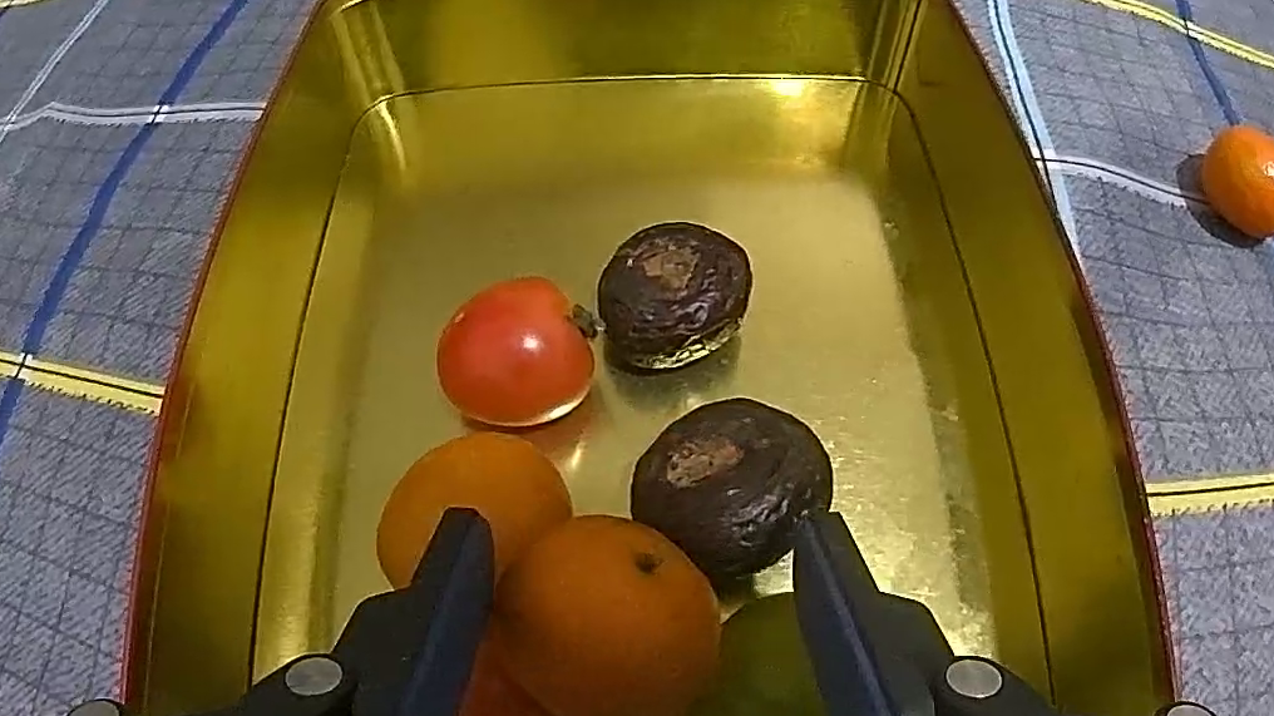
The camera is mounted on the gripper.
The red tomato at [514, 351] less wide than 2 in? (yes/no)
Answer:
yes
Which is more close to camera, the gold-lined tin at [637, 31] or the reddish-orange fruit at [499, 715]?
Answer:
the reddish-orange fruit
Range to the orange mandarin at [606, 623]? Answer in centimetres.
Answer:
approximately 11 cm
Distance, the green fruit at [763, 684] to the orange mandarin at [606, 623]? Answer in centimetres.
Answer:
approximately 4 cm
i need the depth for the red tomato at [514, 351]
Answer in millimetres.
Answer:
approximately 156 mm
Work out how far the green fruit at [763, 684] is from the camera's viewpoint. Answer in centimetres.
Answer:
approximately 13 cm
